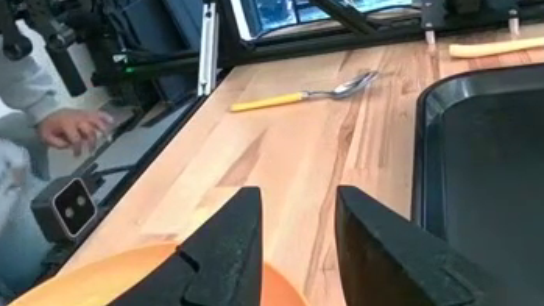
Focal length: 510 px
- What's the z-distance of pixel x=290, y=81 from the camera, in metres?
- Approx. 0.715m.
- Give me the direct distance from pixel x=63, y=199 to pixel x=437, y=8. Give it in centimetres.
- Approx. 58.6cm.
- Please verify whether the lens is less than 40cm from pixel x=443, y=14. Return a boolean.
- False
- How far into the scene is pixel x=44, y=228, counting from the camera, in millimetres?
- Approx. 454mm.
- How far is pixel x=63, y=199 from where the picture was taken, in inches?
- Approx. 17.9in.
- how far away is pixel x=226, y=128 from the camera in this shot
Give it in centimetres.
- Approx. 62.5cm.
